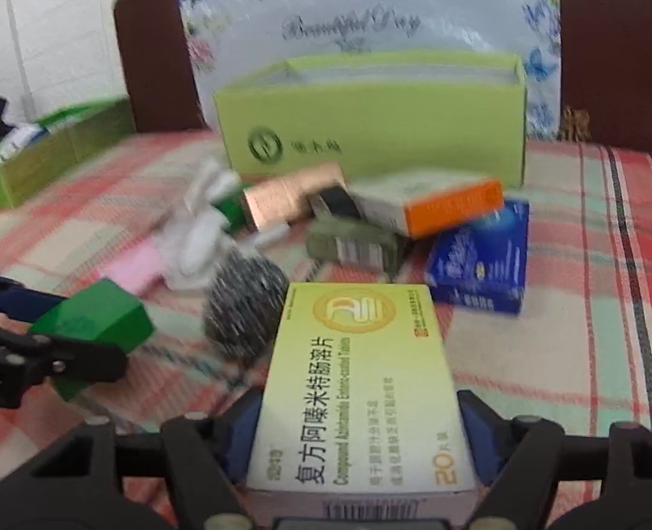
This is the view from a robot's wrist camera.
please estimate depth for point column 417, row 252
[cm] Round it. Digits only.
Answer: 29
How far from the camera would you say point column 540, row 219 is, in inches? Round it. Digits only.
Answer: 12
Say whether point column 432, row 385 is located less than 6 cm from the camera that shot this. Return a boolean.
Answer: False
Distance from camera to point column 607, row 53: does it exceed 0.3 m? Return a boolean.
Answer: True
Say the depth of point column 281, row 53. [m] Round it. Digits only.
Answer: 0.53
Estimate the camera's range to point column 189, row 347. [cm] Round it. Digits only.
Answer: 25
